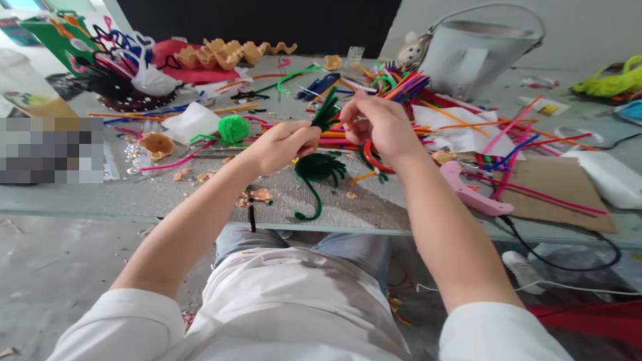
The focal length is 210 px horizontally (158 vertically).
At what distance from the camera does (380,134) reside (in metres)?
0.271

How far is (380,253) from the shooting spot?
0.553 m

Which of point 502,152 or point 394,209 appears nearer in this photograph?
point 394,209

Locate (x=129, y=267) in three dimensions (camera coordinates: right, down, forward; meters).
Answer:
(-0.213, 0.127, 0.193)

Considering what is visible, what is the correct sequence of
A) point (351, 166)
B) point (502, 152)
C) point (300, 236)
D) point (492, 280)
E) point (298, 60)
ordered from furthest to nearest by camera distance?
1. point (300, 236)
2. point (298, 60)
3. point (502, 152)
4. point (351, 166)
5. point (492, 280)

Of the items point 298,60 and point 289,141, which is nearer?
point 289,141

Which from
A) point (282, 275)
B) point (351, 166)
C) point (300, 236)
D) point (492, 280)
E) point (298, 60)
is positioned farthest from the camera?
point (300, 236)

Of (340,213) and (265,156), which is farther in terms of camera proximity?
(340,213)

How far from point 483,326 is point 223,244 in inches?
20.46

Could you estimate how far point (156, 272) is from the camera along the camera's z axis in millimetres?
197

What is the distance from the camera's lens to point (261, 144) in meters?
0.253

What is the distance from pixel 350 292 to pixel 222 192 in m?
0.309

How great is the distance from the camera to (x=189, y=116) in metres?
0.437

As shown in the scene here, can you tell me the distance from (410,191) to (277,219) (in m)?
0.181

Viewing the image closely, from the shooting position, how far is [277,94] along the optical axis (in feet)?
1.932

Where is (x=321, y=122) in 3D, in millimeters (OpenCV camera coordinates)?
(-2, -92, 281)

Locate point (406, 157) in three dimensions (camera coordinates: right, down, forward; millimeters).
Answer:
(99, -34, 277)

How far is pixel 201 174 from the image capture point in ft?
1.129

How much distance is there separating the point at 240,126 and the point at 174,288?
0.351 metres

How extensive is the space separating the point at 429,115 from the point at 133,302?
660 millimetres

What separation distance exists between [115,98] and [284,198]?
0.527 metres

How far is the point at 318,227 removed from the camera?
0.295m

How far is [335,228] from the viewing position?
29.9 cm
